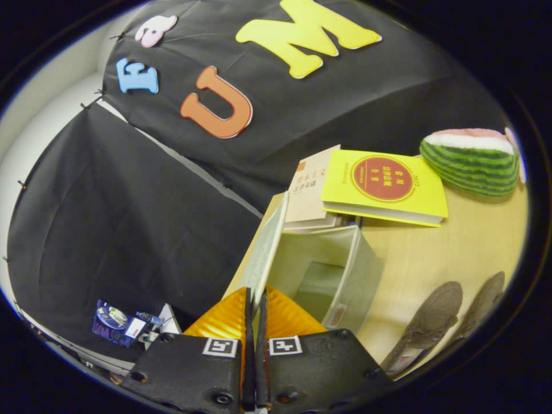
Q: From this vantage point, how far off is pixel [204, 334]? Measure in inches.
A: 2.6 inches
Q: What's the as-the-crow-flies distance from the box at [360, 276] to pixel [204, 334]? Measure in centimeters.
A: 23.2 centimeters
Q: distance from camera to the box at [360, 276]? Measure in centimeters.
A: 23.0 centimeters
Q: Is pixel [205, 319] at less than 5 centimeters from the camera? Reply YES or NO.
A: NO
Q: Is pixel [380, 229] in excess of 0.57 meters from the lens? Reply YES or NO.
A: NO
